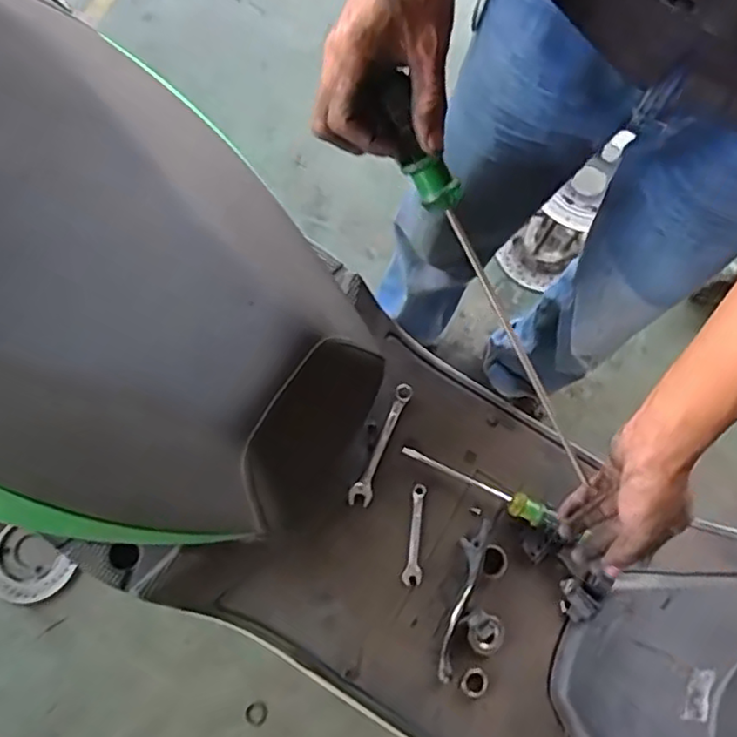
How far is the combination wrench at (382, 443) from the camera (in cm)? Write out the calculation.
Opposite edges: (403, 383), (357, 502)
Physical size across the view: about 16.2 cm
Apparent size = sqrt((403 - 357)^2 + (502 - 383)^2) = 128 px
Focal length: about 650 px
Distance = focal length * physical size / apparent size = 650 * 16.2 / 128 = 82.3 cm
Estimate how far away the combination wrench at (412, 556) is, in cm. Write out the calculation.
Opposite edges: (423, 484), (410, 587)
Physical size across the view: about 12.9 cm
Apparent size = sqrt((423 - 410)^2 + (587 - 484)^2) = 104 px
Distance = focal length * physical size / apparent size = 650 * 12.9 / 104 = 80.6 cm
